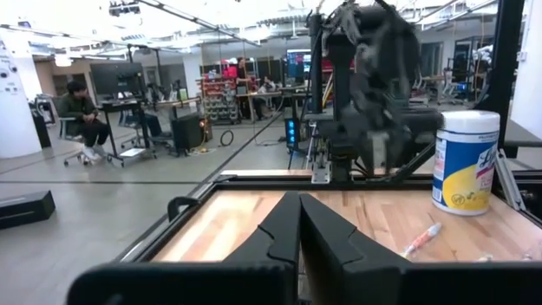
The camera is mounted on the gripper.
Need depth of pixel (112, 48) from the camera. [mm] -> 4621 mm.
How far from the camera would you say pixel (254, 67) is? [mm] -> 4691 mm.
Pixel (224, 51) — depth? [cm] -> 478.8 cm.
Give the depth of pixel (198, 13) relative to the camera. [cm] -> 451.4 cm.
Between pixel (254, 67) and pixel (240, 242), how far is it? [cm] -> 445.7 cm.
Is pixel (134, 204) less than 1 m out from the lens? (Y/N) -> N.
